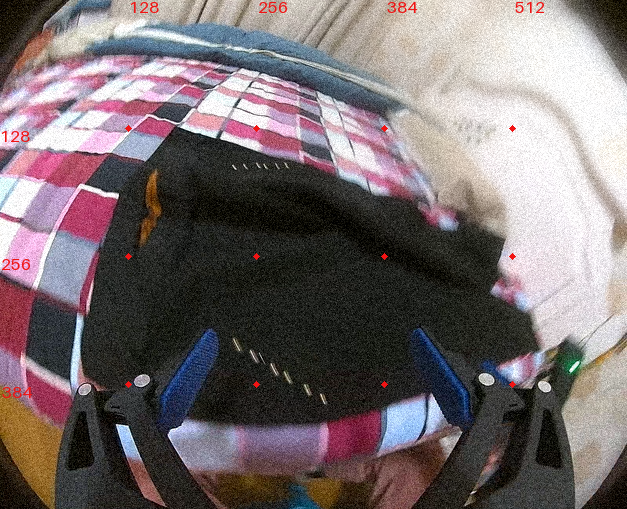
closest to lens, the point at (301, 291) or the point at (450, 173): point at (301, 291)
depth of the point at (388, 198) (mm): 374
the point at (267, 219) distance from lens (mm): 236
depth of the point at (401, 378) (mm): 212
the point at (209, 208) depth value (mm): 212
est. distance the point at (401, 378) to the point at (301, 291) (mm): 136
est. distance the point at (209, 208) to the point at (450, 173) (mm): 595
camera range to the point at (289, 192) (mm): 238
